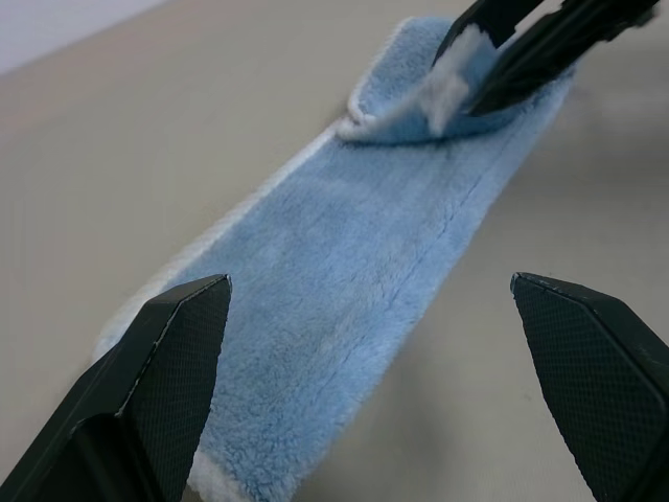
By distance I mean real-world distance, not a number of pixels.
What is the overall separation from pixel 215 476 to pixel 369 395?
2.14 inches

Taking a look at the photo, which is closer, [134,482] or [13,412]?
[134,482]

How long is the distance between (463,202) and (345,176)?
0.212ft

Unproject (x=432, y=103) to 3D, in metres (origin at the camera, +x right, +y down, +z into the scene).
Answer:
(0.050, -0.077, 0.212)

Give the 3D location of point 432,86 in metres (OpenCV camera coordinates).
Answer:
(0.049, -0.084, 0.208)

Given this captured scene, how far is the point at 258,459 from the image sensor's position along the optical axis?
127mm

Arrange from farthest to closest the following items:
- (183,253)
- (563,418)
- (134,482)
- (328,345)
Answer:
(183,253), (328,345), (563,418), (134,482)

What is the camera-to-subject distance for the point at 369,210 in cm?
20.4

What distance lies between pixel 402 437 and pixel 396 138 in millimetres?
161

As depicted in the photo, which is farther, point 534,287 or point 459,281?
point 459,281

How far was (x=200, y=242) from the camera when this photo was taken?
21.1cm

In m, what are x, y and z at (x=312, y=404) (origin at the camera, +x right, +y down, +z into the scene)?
(-0.008, 0.051, 0.138)

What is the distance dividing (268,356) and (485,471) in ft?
0.265

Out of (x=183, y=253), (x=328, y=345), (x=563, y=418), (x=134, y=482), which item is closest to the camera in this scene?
(x=134, y=482)

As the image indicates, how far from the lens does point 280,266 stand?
18.6 centimetres

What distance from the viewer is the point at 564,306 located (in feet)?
0.266

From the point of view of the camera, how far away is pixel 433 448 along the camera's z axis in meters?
0.128

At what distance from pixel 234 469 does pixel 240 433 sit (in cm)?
1.1

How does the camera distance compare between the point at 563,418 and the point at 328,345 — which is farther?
the point at 328,345

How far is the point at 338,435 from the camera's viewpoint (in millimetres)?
132

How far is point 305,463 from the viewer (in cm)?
12.6

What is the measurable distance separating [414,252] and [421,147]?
79 mm

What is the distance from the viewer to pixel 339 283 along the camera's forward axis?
0.174 m
